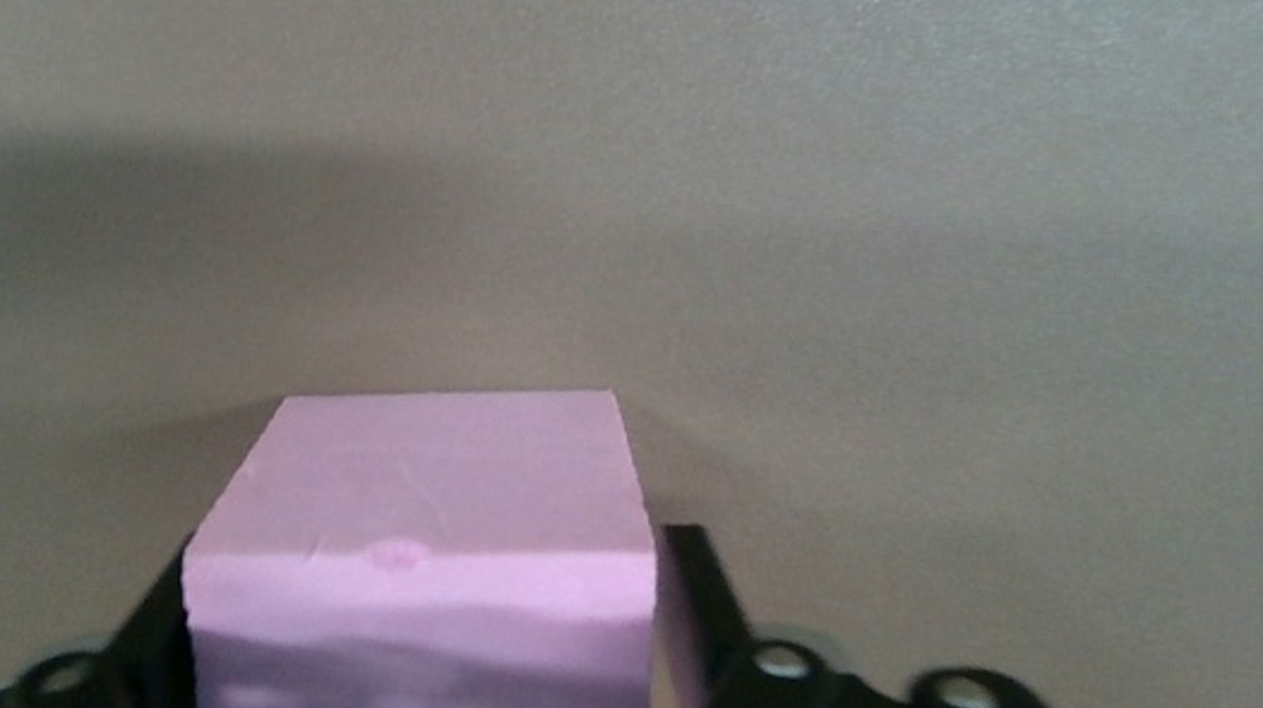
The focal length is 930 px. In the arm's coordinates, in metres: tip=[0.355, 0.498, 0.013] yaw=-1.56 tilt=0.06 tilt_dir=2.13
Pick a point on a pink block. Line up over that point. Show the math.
Pink block: at (418, 574)
Spot straight below the gripper: (451, 555)
Gap right in the picture ≈ 0.001 m
Gap up in the picture ≈ 0.022 m, after correcting for the viewing angle (in raw pixels, the point is below the landing spot)
Picture right, in the arm's axes = (cos(yaw), sin(yaw)) = (cos(-1.56), sin(-1.56)) = (0.011, -1.000)
Picture up, in the arm's axes = (-sin(yaw), cos(yaw)) = (1.000, 0.011)
Move = gap right * picture right + gap up * picture up = 0.001 * (0.011, -1.000) + 0.022 * (1.000, 0.011) = (0.022, -0.001) m
New position = tip + move = (0.355, 0.498) + (0.022, -0.001) = (0.377, 0.497) m
Distance to move = sqrt(0.022^2 + (-0.001)^2) = 0.022 m
Lined up to begin with (within 0.02 m)? 0.022 >= 0.02, so no
